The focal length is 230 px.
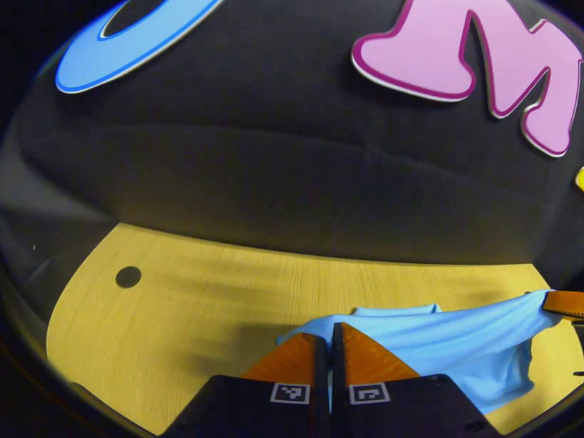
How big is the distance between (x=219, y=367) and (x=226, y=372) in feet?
0.041

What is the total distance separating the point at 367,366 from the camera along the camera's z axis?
79mm

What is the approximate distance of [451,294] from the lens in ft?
1.072

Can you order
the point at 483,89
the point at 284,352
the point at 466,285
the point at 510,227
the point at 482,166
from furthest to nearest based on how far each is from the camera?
the point at 466,285
the point at 510,227
the point at 482,166
the point at 483,89
the point at 284,352

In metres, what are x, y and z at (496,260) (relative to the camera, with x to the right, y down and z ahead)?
(0.465, 0.112, 0.362)

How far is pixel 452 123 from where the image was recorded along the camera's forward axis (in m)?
0.167

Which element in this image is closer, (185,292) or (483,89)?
(483,89)

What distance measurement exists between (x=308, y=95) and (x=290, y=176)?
0.104 meters

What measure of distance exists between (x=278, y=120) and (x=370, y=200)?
155 mm

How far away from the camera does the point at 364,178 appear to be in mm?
241

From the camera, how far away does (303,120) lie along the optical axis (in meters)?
0.192

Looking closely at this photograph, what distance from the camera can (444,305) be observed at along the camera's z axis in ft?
1.002

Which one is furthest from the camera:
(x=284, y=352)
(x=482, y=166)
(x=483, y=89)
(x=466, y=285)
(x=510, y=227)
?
(x=466, y=285)

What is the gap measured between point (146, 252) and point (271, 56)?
0.423 metres

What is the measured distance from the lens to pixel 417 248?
342 millimetres

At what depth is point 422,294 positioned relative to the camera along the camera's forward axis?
333 mm

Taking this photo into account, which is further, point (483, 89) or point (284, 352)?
point (483, 89)

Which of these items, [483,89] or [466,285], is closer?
[483,89]

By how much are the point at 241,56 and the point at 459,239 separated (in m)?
0.420

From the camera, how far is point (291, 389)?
6.1 centimetres

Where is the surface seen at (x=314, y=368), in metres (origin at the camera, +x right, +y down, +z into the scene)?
(0.007, 0.075, 0.081)

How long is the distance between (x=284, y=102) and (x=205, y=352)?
1.108ft

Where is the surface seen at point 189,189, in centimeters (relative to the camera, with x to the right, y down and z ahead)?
(-13.8, -4.3, 28.0)
